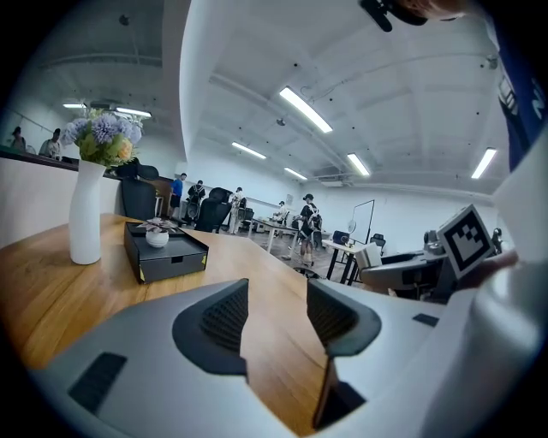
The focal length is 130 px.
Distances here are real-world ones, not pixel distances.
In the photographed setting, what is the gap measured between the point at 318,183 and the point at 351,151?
2342 mm

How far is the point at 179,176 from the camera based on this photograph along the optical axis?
3778mm

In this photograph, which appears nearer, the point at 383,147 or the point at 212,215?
the point at 212,215

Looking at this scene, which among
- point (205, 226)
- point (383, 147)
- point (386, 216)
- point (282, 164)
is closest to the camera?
point (205, 226)

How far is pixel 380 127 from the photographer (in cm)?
229.9

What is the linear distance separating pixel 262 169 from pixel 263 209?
1729 millimetres

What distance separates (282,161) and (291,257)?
400.8cm

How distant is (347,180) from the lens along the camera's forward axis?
15.144ft

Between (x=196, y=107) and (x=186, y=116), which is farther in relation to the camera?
(x=196, y=107)

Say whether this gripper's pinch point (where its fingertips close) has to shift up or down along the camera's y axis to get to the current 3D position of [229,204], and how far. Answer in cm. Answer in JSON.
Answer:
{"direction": "up", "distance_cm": 23.4}

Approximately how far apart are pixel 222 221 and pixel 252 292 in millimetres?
1423

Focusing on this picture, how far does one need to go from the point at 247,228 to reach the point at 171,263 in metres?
4.92

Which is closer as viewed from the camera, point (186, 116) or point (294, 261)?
point (186, 116)

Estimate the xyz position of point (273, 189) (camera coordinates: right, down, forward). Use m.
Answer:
(-0.097, -1.290, 5.713)

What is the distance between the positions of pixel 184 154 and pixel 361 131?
16.424ft

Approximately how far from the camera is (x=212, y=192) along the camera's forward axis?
1.36 m

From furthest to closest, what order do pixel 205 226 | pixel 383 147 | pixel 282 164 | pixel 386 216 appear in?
1. pixel 282 164
2. pixel 386 216
3. pixel 383 147
4. pixel 205 226

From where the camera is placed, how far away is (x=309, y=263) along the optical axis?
2867mm

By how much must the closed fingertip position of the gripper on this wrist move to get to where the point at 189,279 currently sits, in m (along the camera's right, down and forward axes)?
(-0.236, 0.110, 0.178)

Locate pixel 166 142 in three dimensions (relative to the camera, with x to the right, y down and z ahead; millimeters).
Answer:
(-3761, -2618, 3286)

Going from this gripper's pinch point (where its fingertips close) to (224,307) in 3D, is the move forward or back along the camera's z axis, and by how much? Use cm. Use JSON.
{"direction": "back", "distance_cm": 4.5}

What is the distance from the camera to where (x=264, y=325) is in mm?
216

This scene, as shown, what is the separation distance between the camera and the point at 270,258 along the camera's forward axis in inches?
25.49

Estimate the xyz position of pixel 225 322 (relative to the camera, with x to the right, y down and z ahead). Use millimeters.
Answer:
(-31, 64, 64)

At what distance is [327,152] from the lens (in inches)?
149.92

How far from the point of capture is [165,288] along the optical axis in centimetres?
21.7

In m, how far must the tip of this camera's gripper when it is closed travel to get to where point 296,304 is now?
0.28
